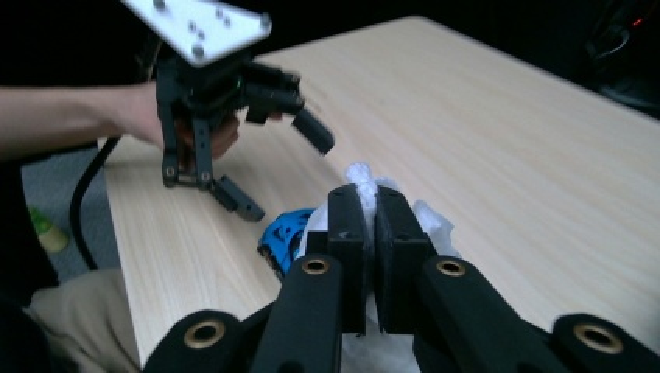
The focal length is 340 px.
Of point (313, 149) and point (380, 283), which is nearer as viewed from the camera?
point (380, 283)

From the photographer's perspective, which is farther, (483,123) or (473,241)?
(483,123)

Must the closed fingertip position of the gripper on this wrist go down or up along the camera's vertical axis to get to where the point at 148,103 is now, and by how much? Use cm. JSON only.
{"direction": "up", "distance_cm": 7.6}

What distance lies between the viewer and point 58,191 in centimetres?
125.2

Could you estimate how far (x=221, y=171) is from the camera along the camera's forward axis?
370mm

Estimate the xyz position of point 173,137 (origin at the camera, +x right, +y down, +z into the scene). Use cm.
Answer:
(-10.8, -3.4, 23.4)

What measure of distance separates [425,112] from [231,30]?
29.6 centimetres

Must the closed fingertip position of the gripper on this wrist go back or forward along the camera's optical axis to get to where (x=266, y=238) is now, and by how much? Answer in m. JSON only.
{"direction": "forward", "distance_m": 0.166}

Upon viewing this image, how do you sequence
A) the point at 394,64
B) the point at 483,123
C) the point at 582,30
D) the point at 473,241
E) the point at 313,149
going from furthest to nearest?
the point at 582,30 > the point at 394,64 > the point at 483,123 > the point at 313,149 > the point at 473,241

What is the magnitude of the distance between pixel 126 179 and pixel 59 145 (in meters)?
0.066

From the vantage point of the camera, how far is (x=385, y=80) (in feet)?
1.648

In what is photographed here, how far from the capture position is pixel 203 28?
0.675 ft

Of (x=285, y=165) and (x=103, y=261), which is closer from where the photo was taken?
(x=285, y=165)

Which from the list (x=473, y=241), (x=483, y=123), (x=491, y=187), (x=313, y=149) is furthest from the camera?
(x=483, y=123)

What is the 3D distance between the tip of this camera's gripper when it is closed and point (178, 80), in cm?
19.0

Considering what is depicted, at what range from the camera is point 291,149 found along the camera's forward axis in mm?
393

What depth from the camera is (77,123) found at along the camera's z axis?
30.8 centimetres

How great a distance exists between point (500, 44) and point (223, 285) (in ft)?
5.726

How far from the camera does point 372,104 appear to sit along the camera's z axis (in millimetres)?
456

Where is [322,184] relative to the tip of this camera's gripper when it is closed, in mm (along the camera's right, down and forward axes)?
(-16, -9, 240)

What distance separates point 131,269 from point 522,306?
1.038 feet

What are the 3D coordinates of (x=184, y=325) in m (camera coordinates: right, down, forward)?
(-0.024, 0.023, 0.055)

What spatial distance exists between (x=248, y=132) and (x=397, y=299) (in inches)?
14.78

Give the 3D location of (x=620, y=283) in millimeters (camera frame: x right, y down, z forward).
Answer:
(231, 77, 267)

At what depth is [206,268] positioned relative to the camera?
28.5 cm

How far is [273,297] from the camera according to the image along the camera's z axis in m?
0.265

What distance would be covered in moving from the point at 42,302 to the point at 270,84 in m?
0.331
